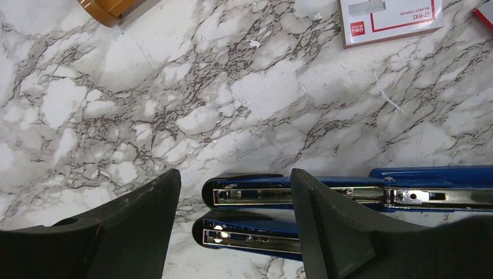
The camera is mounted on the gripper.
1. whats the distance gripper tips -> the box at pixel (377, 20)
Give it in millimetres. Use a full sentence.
Right now, the box at pixel (377, 20) is 156 mm from the gripper tips.
